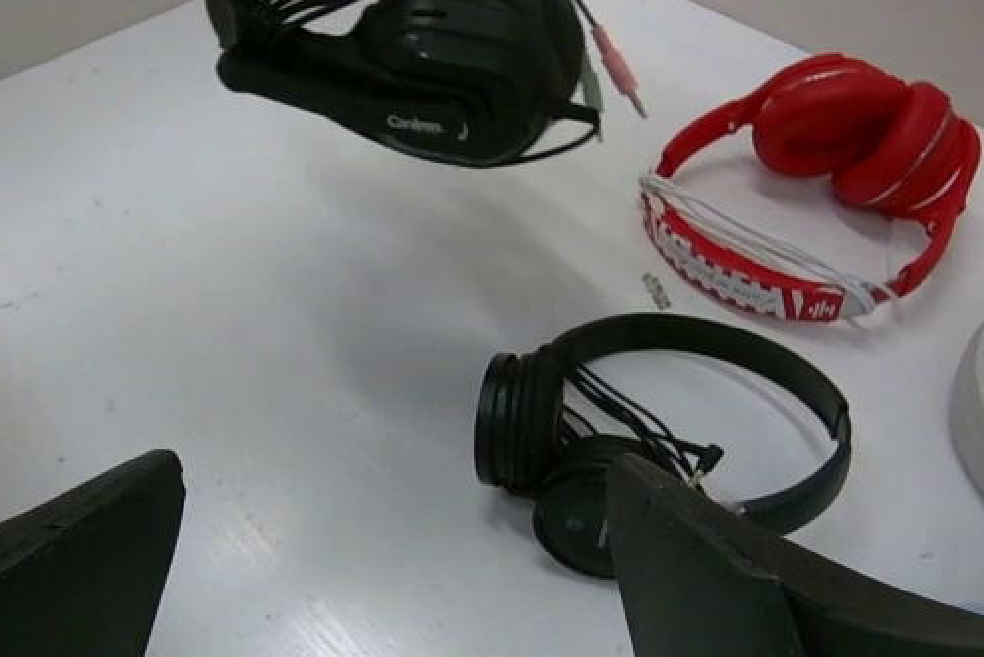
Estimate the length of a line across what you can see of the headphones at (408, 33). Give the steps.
Real size ≈ 15.8 cm
Edge pixels: (217, 33), (582, 33)
Size in pixels = 582 - 217 = 365 px
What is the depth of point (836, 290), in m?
0.436
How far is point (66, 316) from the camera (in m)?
0.496
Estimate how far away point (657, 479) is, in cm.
12.6
